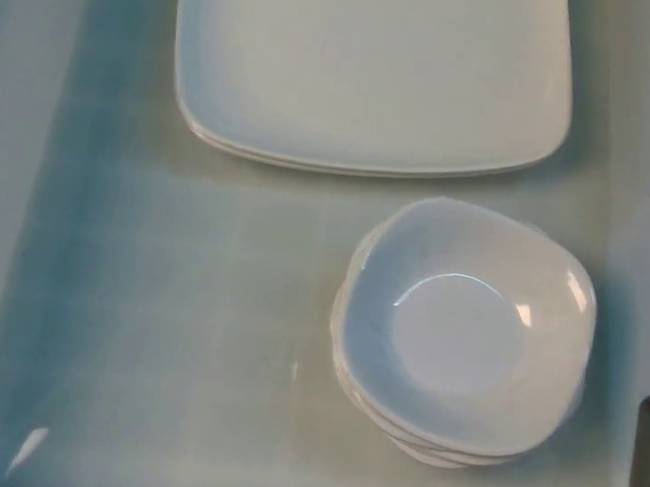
The point at (500, 344) sits 0.421 m from the camera.
Seen from the camera, the point at (98, 272) lies at a depth of 0.452 m.
The photo places the stacked dishes at (461, 326) at a depth of 0.423 m.
The depth of the point at (366, 139) is 0.468 m.
The point at (117, 328) sits 0.442 m from the camera.
From where the picture was taken, the point at (479, 331) is about 0.422 m away.
The camera is separated from the point at (189, 205) by 0.473 m.
